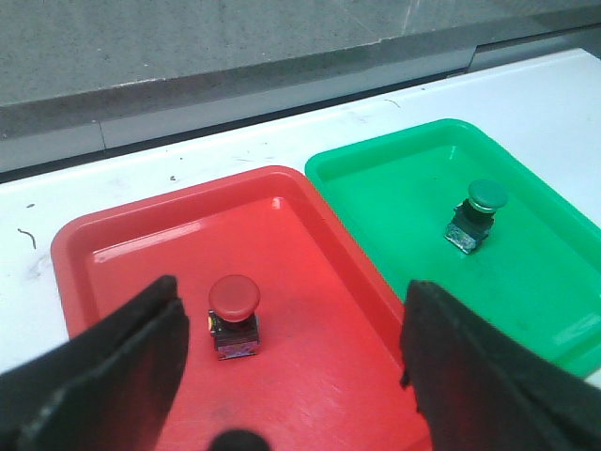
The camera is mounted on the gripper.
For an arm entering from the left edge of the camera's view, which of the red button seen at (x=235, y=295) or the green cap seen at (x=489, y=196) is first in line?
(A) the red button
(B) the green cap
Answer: A
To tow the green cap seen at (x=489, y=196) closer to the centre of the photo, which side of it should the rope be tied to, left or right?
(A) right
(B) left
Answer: B
